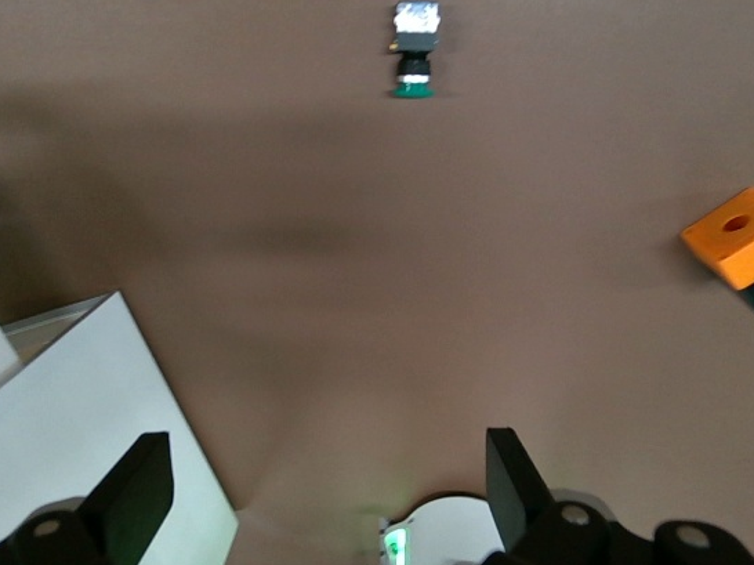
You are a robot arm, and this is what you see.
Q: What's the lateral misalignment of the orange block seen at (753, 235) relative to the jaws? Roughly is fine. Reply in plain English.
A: Relative to the jaws, the side-to-side position of the orange block seen at (753, 235) is 33 cm right.
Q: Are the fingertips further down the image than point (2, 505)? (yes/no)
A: No.
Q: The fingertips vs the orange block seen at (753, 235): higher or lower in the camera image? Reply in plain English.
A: The fingertips are lower in the camera image.
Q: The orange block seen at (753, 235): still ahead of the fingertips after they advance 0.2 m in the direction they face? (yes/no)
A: yes
